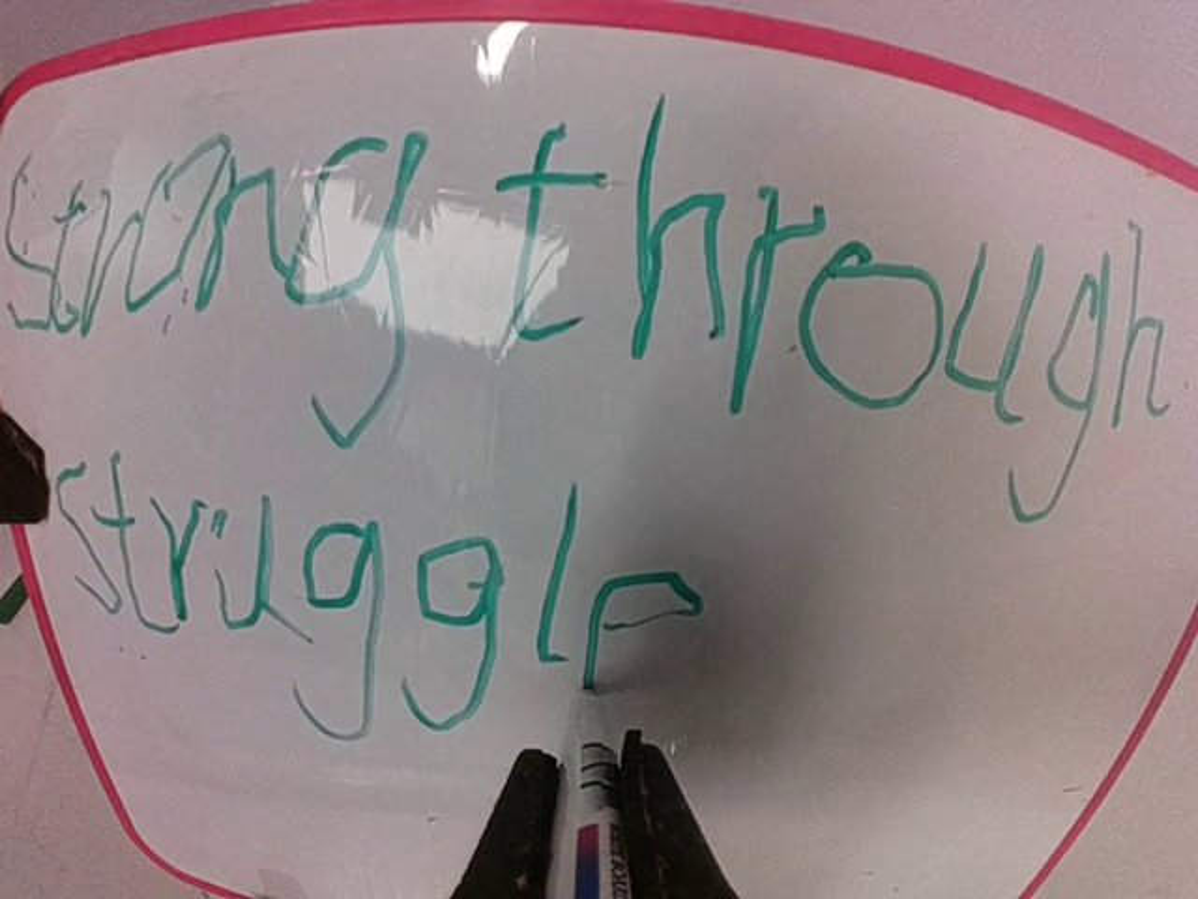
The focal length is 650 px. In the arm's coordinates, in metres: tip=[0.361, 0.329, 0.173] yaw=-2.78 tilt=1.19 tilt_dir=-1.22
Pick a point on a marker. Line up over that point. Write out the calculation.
Marker: at (588, 869)
Going straight down, the gripper lands at: (600, 773)
Error right in the image ≈ -0.003 m
Error up in the image ≈ -0.018 m
Image right, in the arm's axes = (cos(yaw), sin(yaw)) = (cos(-2.78), sin(-2.78)) = (-0.935, -0.354)
Image up, in the arm's axes = (-sin(yaw), cos(yaw)) = (0.354, -0.935)
Move = error right · image right + error up · image up = -0.003 · (-0.935, -0.354) + (-0.018) · (0.354, -0.935) = (-0.004, 0.018) m
New position = tip + move = (0.361, 0.329) + (-0.004, 0.018) = (0.357, 0.347) m
Distance to move = √((-0.004)² + 0.018²) = 0.018 m
Lined up before the move (within 0.02 m)? 0.018 < 0.02, so yes
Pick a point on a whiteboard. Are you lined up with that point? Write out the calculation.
Whiteboard: at (762, 412)
Going straight down, the gripper lands at: (600, 773)
Error right in the image ≈ 0.031 m
Error up in the image ≈ 0.059 m
Image right, in the arm's axes = (cos(yaw), sin(yaw)) = (cos(-2.78), sin(-2.78)) = (-0.935, -0.354)
Image up, in the arm's axes = (-sin(yaw), cos(yaw)) = (0.354, -0.935)
Move = error right · image right + error up · image up = 0.031 · (-0.935, -0.354) + 0.059 · (0.354, -0.935) = (-0.008, -0.066) m
New position = tip + move = (0.361, 0.329) + (-0.008, -0.066) = (0.353, 0.263) m
Distance to move = √((-0.008)² + (-0.066)²) = 0.066 m
Lined up (within 0.02 m)? 0.066 ≥ 0.02, so no
